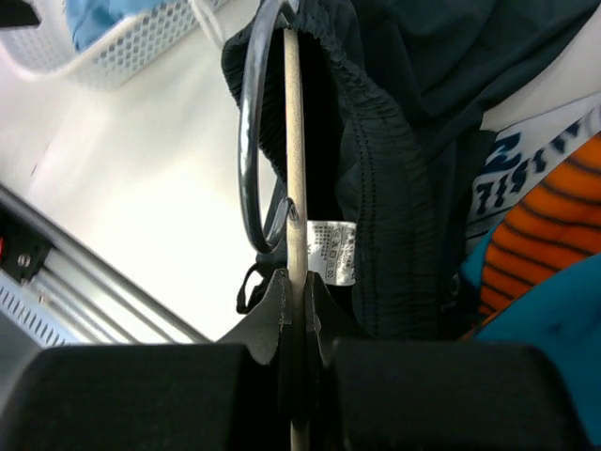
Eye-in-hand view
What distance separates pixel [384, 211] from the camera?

About 176 mm from the camera.

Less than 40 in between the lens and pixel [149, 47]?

Yes

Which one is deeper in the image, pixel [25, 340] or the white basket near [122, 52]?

I think pixel [25, 340].

